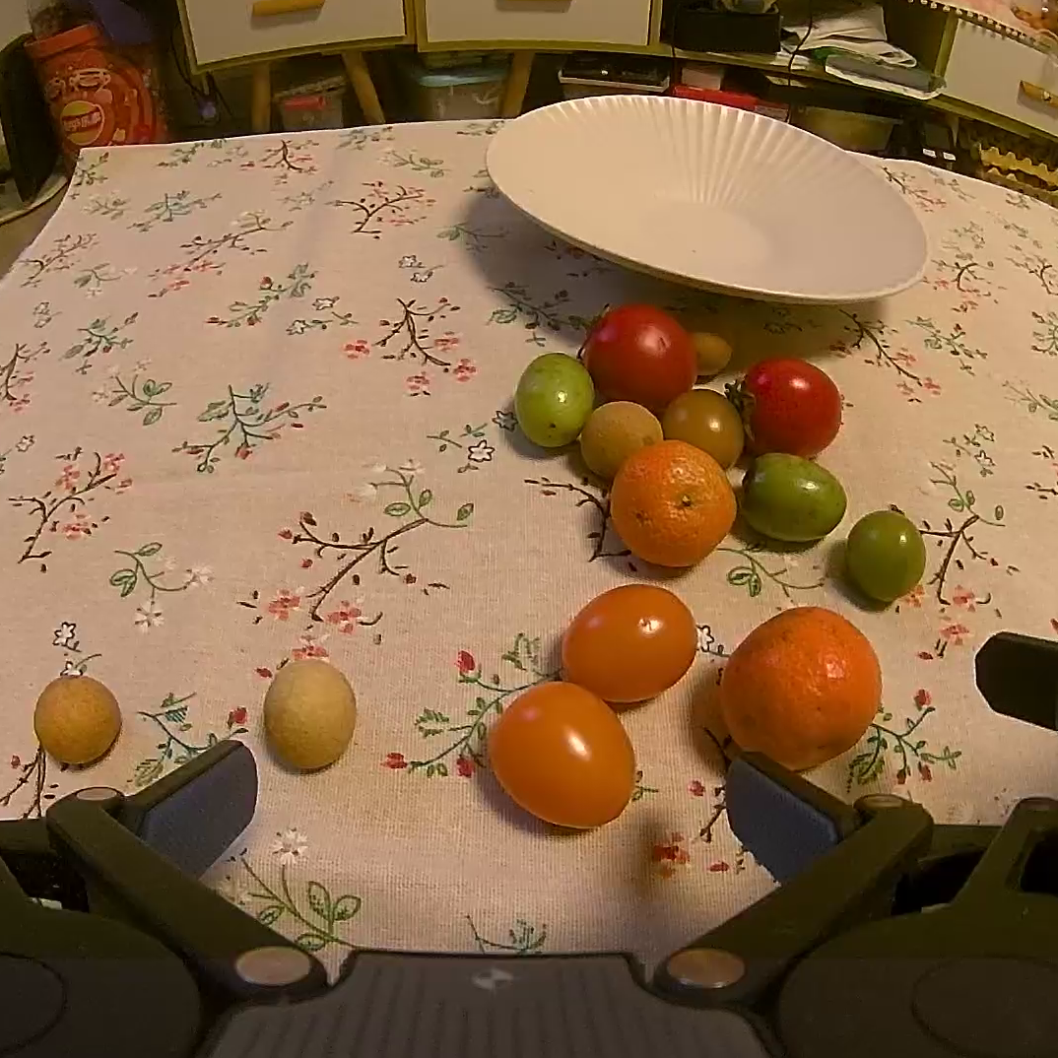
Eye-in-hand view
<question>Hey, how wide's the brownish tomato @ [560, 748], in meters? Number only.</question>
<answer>0.037</answer>
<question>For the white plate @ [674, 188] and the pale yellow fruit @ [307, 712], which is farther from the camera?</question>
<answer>white plate</answer>
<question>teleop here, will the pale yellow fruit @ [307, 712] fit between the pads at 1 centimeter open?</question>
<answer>Nope.</answer>
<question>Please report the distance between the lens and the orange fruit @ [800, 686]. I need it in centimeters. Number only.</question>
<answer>16.1</answer>
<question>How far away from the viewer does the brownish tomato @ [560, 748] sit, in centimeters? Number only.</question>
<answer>16.4</answer>
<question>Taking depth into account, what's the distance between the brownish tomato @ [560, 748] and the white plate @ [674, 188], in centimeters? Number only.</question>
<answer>30.8</answer>
